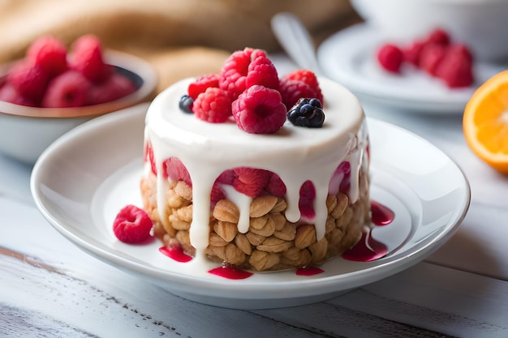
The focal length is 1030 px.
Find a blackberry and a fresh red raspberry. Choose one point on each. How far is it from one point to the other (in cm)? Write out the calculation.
Blackberry: at (307, 113), depth ≈ 38.4 cm
Fresh red raspberry: at (259, 110), depth ≈ 37.6 cm
Gap across the image ≈ 1.8 cm
Depth gap = 38.4 - 37.6 = 0.8 cm
Straight-line distance = √(gap across the image² + depth gap²) = √(1.8² + 0.8²) = 2.0 cm
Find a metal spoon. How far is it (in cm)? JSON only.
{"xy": [295, 40], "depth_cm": 57.5}
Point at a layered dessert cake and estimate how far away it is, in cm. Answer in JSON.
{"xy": [257, 167], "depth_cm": 37.6}
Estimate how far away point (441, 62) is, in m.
0.556
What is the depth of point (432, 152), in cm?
44.1
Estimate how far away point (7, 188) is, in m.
0.458
